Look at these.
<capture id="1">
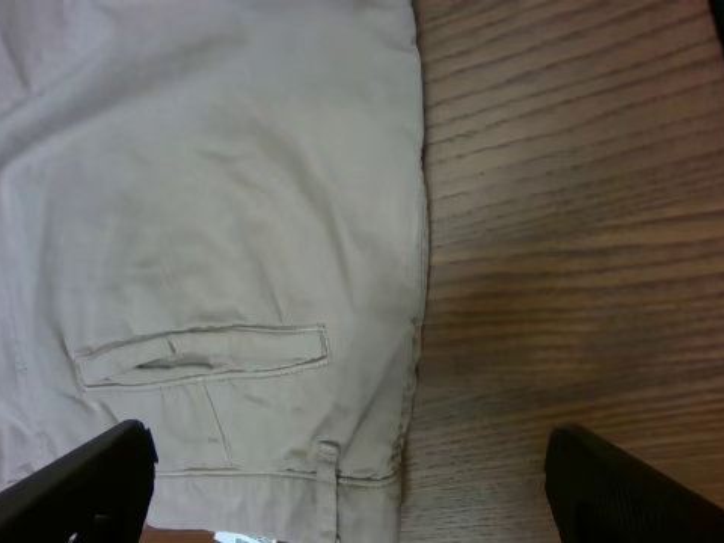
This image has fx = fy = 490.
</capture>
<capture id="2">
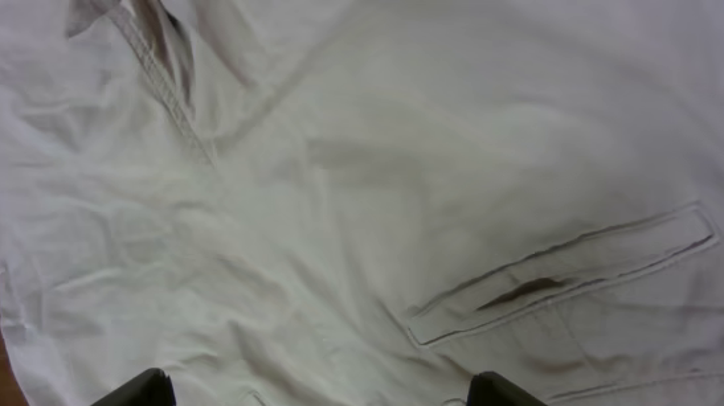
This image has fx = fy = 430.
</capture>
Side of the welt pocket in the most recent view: right.
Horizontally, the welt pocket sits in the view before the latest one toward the left.
